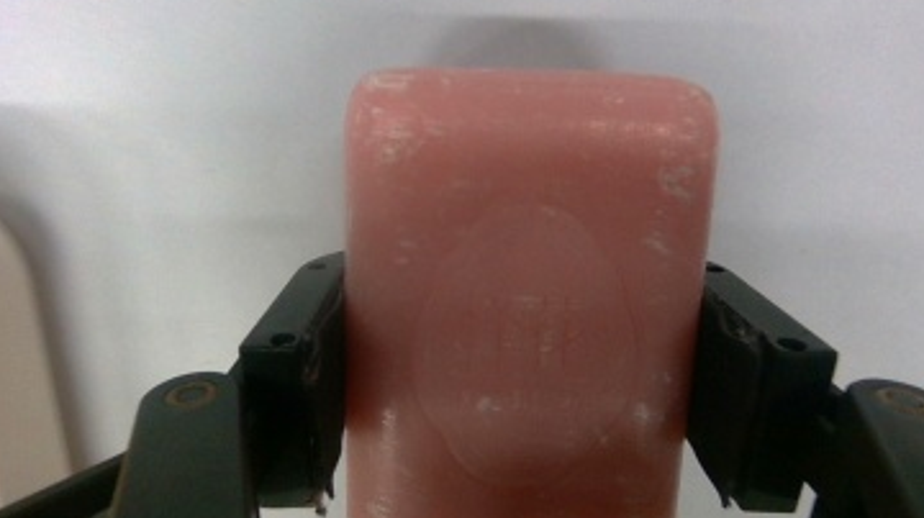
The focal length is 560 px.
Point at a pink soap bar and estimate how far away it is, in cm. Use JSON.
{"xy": [530, 175], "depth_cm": 6.5}
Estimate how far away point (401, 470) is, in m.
0.074
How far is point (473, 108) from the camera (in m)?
0.065
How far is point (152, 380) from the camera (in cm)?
12.3
